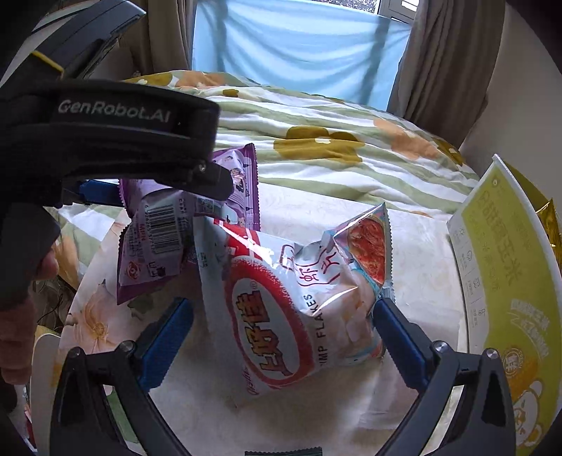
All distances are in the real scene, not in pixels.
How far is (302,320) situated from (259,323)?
2.1 centimetres

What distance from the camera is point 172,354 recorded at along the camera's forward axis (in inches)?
3.25

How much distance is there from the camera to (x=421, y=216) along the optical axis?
243mm

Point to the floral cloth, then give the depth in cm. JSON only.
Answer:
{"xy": [421, 253], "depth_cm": 20.8}

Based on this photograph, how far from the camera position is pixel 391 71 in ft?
2.962

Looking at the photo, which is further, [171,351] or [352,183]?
[352,183]

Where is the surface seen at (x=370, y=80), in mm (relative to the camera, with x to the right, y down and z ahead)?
(557, -1001, 1001)

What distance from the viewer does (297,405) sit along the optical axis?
0.122 metres

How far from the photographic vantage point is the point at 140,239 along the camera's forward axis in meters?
0.115

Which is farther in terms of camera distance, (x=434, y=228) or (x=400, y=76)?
(x=400, y=76)

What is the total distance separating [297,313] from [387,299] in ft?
0.165

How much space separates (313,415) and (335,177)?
0.515 m

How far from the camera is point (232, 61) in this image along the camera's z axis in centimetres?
99.1

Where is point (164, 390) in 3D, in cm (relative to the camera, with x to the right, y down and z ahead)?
(-9.3, 12.1, 12.1)

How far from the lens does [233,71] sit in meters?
1.050

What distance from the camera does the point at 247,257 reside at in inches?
3.77

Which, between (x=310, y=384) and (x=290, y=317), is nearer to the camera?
(x=290, y=317)

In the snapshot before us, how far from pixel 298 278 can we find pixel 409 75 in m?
1.351
